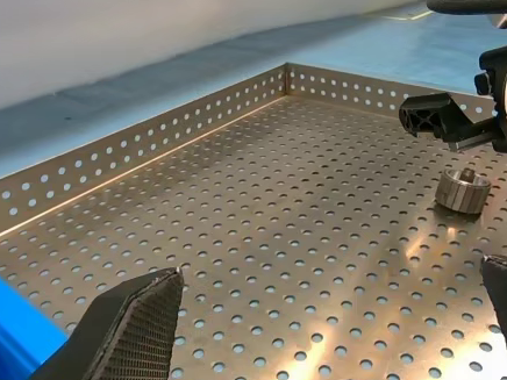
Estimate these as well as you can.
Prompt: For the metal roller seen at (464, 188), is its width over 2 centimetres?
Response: Yes

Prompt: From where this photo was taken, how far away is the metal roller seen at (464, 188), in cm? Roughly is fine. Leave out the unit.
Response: 32

